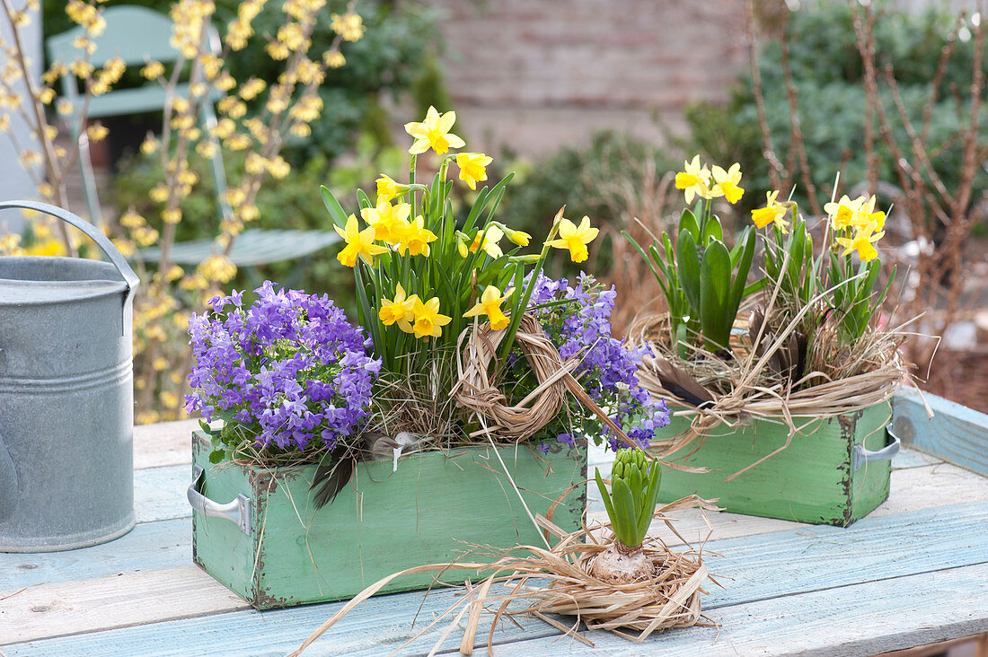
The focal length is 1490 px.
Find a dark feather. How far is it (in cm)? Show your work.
Pixel: (682, 384)
Edges: (654, 361), (711, 405)
Apparent span = √((711 − 654)² + (405 − 361)²) = 72 px
Real span ≈ 6.8 cm
Depth = focal length × real span / apparent span = 1490 × 6.8 / 72 = 140.7 cm
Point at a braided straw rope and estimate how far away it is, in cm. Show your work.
Pixel: (493, 398)
Edges: (460, 336), (554, 417)
Apparent span = √((554 − 460)² + (417 − 336)²) = 124 px
Real span ≈ 10.4 cm
Depth = focal length × real span / apparent span = 1490 × 10.4 / 124 = 125.0 cm
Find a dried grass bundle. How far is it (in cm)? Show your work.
Pixel: (569, 587)
Edges: (294, 652), (709, 575)
Apparent span = √((709 − 294)² + (652 − 575)²) = 422 px
Real span ≈ 34.1 cm
Depth = focal length × real span / apparent span = 1490 × 34.1 / 422 = 120.4 cm
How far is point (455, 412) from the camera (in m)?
1.27
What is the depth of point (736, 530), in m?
1.40
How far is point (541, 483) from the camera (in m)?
1.29
